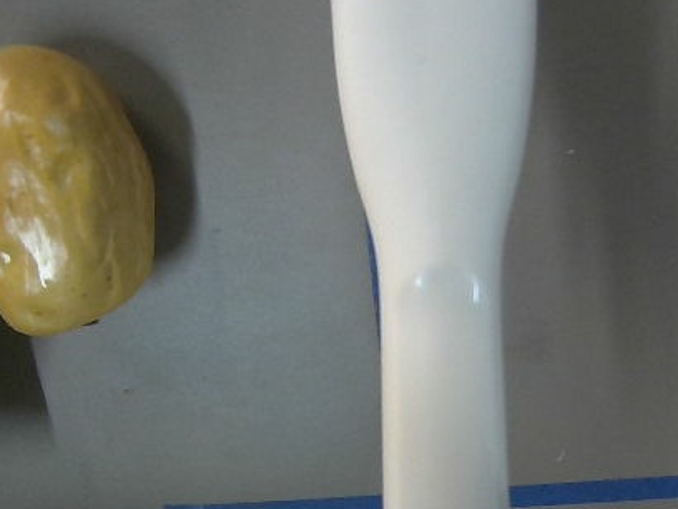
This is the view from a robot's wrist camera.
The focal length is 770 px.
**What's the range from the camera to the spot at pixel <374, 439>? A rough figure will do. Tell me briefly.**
The camera is separated from the spot at pixel <374, 439> by 301 mm.

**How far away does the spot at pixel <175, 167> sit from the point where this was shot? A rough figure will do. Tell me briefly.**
From where the picture was taken, the spot at pixel <175, 167> is about 286 mm away.

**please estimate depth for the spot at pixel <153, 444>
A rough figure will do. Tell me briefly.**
Along the camera's viewing axis, the spot at pixel <153, 444> is 315 mm out.

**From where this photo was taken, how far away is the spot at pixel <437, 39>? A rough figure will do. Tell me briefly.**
From the lens, the spot at pixel <437, 39> is about 140 mm away.

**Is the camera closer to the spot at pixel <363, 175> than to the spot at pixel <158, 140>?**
Yep

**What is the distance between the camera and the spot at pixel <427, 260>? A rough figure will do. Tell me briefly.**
Along the camera's viewing axis, the spot at pixel <427, 260> is 140 mm out.

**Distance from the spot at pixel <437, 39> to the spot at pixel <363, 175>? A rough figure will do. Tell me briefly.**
Going straight from the spot at pixel <363, 175> to the spot at pixel <437, 39> covers 29 mm.

